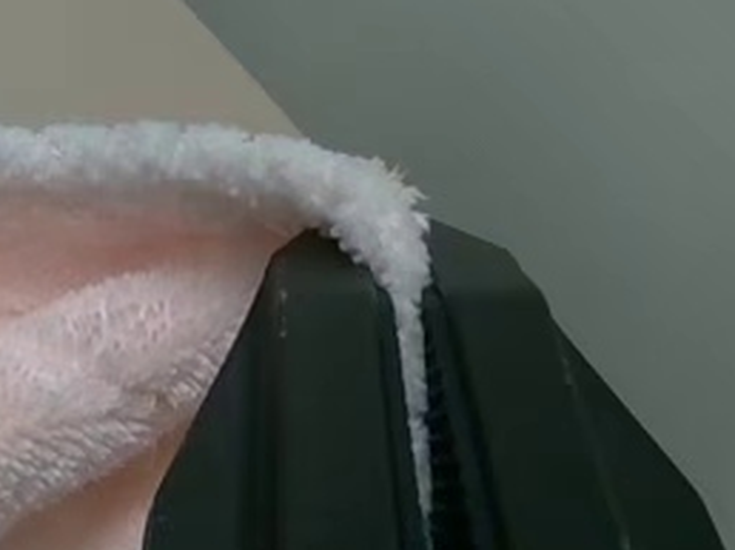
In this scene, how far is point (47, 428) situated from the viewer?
90 millimetres

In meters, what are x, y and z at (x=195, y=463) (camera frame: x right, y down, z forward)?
(-0.011, 0.012, 0.070)

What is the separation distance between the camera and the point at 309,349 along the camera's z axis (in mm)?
74

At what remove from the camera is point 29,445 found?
9.0 centimetres

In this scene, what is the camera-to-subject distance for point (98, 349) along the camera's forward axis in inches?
3.53

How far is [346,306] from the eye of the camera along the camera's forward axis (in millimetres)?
78

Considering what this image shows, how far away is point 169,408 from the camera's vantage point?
9.1 centimetres

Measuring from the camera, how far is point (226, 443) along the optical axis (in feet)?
0.233

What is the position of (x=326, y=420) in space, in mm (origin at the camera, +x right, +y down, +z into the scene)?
(-3, 9, 70)

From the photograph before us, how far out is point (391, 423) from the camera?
0.071 meters

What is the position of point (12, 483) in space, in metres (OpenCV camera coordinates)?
(-0.029, 0.017, 0.091)

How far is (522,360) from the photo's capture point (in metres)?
0.075
